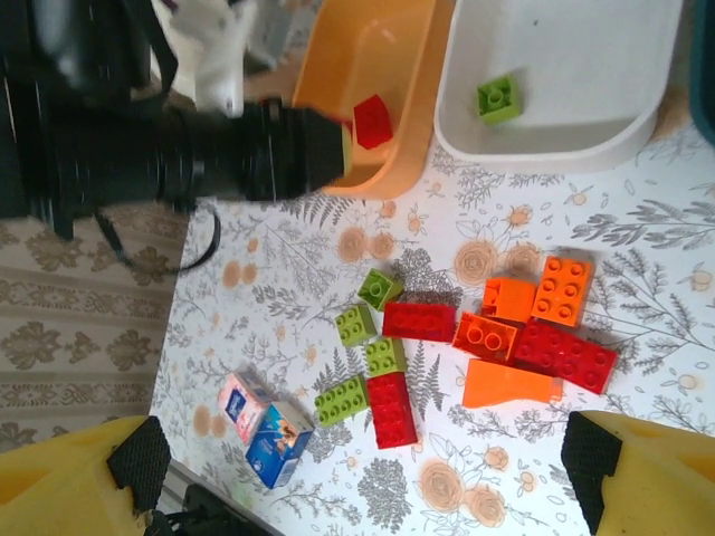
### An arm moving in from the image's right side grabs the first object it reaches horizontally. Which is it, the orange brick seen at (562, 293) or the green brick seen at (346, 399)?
the orange brick

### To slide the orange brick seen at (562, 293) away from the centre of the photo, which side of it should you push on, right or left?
left

